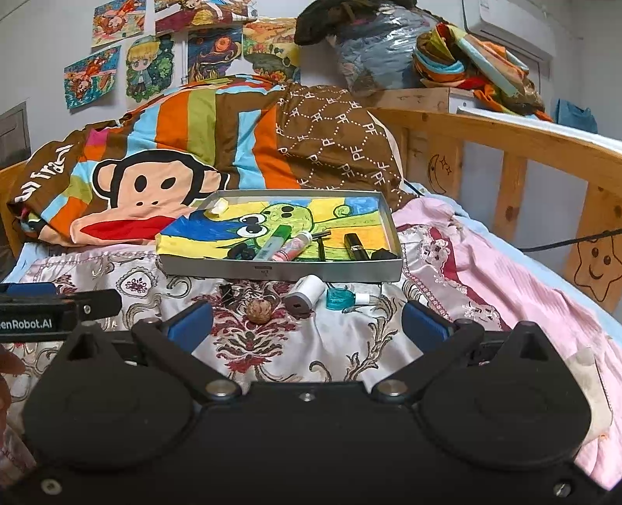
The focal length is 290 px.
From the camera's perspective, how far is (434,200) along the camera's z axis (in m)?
0.561

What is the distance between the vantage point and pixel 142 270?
418 millimetres

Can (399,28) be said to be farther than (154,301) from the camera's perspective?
Yes

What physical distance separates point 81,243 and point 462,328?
64.2 cm

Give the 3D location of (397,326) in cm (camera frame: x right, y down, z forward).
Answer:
(9.3, 9.2, 27.9)

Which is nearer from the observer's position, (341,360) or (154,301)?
(341,360)

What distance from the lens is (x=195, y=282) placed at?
40.5 cm

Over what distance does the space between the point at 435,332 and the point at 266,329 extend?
252 millimetres

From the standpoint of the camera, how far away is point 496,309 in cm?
28.7

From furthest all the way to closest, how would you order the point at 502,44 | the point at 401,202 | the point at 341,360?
the point at 502,44 → the point at 401,202 → the point at 341,360

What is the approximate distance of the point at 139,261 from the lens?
0.432 m

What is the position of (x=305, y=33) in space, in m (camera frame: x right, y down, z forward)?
(-0.009, -0.845, 0.985)

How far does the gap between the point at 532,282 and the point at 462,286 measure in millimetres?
107

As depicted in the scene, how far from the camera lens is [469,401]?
46mm

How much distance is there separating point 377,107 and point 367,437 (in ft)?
3.556

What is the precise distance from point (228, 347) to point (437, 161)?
24.96 inches

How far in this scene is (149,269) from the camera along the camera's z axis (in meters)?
0.426

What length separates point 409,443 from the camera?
0.039 meters

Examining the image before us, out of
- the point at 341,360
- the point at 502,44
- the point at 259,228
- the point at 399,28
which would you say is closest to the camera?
the point at 341,360

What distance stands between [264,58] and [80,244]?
3.639 ft

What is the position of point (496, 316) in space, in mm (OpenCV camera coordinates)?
(221, 92, 278)

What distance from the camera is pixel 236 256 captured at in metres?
0.442

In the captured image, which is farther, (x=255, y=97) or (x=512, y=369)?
(x=255, y=97)
